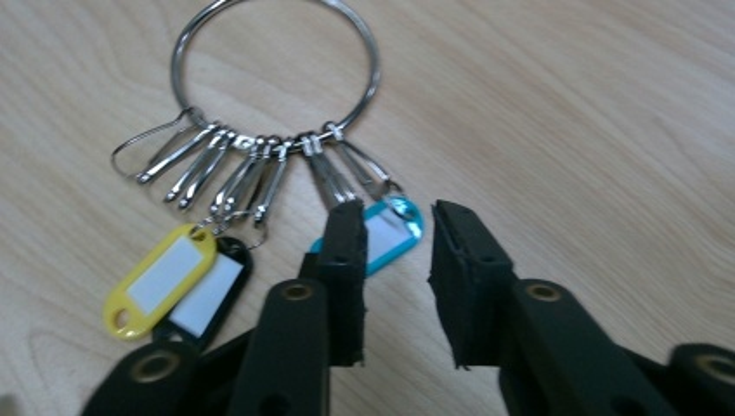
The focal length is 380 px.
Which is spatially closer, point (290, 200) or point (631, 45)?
point (290, 200)

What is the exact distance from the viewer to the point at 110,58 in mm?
169

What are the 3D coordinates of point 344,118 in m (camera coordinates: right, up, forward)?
(-0.010, 0.039, 0.164)

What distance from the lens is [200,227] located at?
0.143 meters

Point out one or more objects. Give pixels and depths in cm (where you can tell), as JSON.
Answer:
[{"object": "large metal key ring", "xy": [279, 65]}, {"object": "blue tag", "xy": [390, 231], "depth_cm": 14.7}, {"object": "yellow tag", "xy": [162, 283], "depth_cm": 13.5}]

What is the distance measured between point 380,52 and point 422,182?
6.5cm

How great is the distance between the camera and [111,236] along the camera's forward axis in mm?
147

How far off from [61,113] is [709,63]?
0.985ft

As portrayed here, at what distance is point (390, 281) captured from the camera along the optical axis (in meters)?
0.147

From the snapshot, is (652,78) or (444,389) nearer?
(444,389)

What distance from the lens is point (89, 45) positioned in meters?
0.171

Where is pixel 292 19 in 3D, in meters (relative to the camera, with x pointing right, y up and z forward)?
(-0.035, 0.089, 0.178)

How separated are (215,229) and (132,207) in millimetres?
36

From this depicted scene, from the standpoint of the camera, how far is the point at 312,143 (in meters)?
0.157

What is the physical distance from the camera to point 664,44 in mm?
184

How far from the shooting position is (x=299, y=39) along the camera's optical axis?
0.572 feet

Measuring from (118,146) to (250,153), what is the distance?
5.6 cm

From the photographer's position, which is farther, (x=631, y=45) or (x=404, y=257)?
(x=631, y=45)
